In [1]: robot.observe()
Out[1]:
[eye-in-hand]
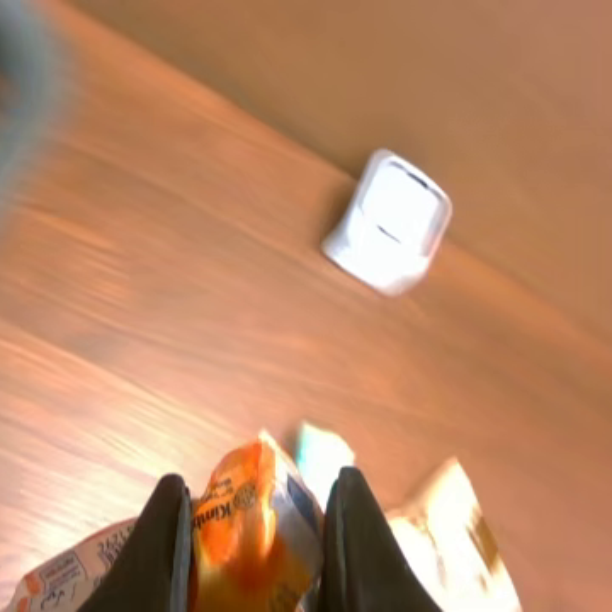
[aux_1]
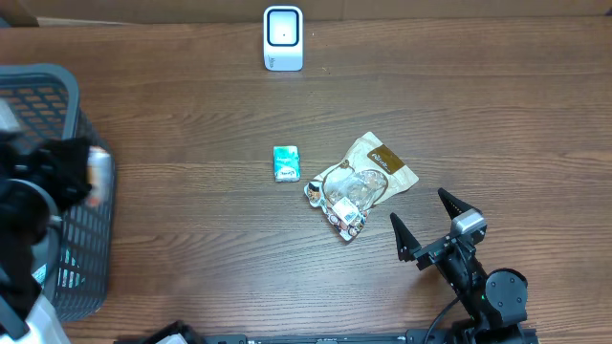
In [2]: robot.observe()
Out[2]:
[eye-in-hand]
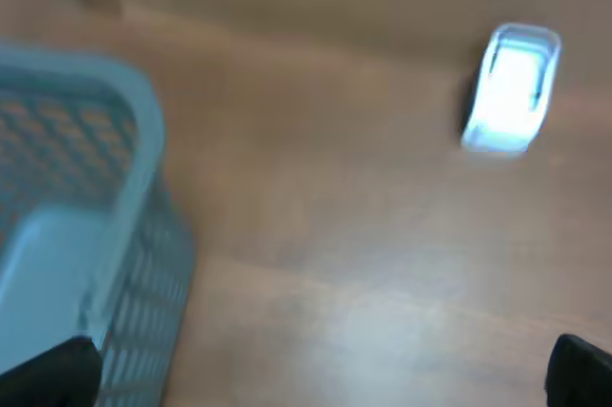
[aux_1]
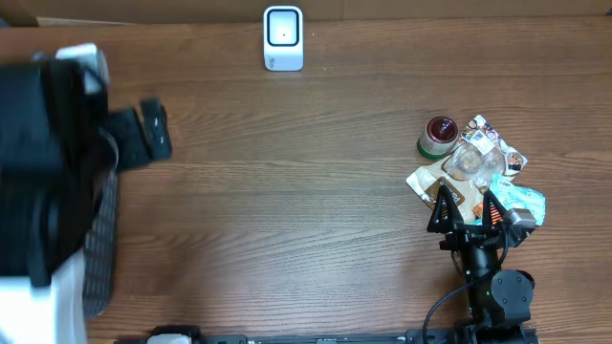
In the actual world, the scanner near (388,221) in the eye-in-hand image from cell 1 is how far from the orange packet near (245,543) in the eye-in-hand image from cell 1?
It comes to 59.3 centimeters.
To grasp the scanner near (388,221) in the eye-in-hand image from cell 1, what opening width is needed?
Best guess: 11.5 centimeters.
